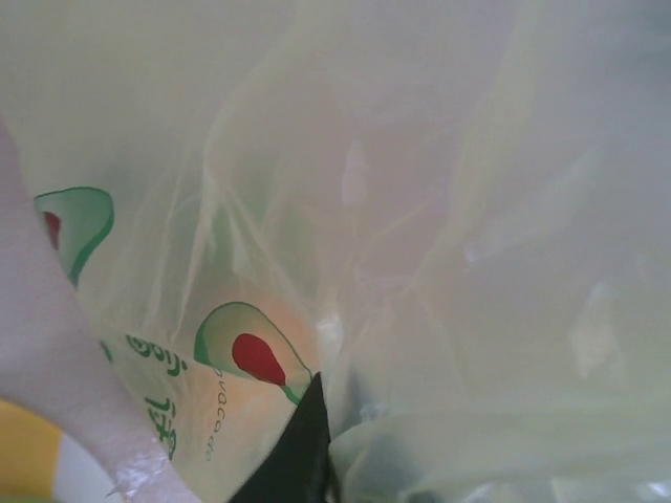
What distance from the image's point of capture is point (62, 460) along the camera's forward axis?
7.14 inches

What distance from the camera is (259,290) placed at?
0.792ft

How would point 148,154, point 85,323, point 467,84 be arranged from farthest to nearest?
point 467,84 > point 148,154 > point 85,323

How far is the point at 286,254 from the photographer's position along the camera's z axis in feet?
0.814

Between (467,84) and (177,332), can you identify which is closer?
(177,332)

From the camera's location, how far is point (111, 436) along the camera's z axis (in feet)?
0.677

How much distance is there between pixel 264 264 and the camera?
0.246 m

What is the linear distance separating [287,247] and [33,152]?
14.5 cm

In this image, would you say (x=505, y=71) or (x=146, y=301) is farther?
(x=505, y=71)

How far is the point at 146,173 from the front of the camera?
24.9 centimetres

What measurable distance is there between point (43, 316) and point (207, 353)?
82 millimetres

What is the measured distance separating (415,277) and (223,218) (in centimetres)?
12.4

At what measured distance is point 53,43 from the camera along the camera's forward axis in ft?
0.753

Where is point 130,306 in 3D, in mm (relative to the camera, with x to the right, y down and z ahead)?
(-112, 32, 226)

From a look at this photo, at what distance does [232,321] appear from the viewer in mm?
234

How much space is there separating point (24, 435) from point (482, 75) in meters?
0.353

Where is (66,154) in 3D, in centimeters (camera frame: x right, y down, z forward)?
(-14.7, -5.2, 22.5)

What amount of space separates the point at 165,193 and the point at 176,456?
15.0cm

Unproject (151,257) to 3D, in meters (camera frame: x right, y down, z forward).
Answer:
(-0.105, 0.005, 0.239)

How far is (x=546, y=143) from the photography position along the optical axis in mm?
297

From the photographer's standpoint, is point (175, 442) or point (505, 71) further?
point (505, 71)

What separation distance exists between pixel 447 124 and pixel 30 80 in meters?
0.266

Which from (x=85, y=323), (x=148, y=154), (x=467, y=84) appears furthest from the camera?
(x=467, y=84)
